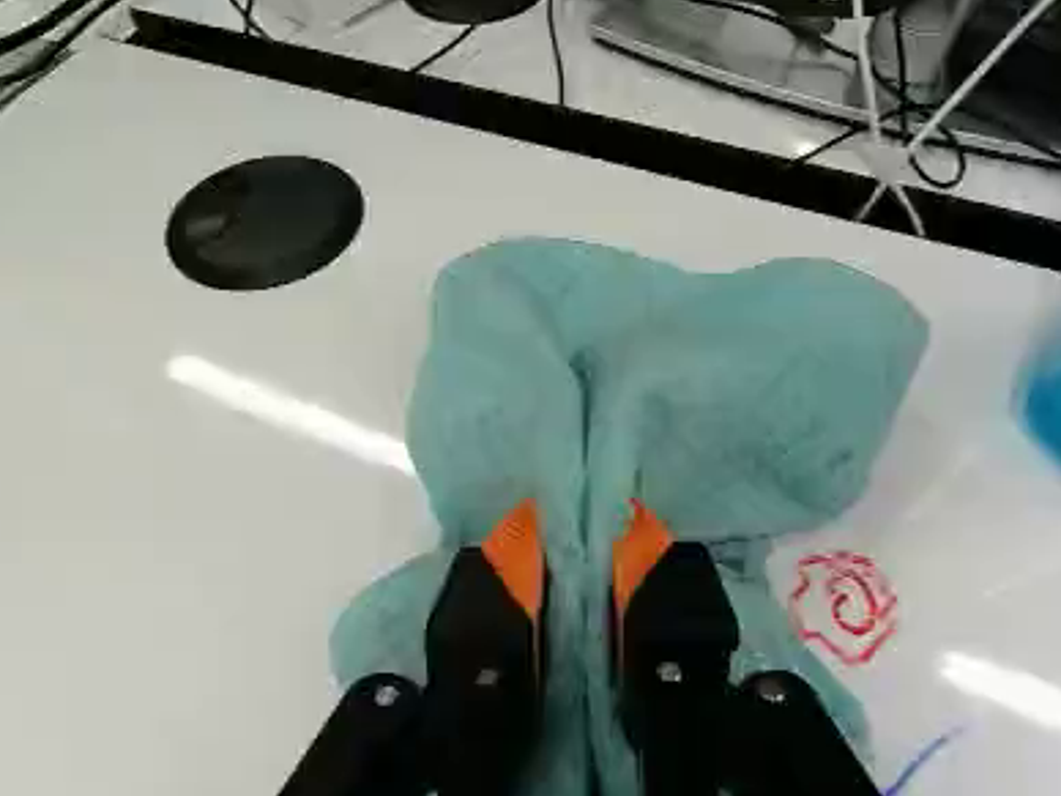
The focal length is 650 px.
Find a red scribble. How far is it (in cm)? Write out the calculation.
Location: (849, 619)
Opposite edges: (843, 551), (843, 663)
Size in pixels = 663 - 551 = 112 px
Physical size: about 3.6 cm
Depth = focal length * physical size / size in pixels = 650 * 3.6 / 112 = 20.9 cm
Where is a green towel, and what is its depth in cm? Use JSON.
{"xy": [592, 376], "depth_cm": 18.1}
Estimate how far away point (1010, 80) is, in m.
0.322
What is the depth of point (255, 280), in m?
0.285
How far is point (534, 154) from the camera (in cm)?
33.0
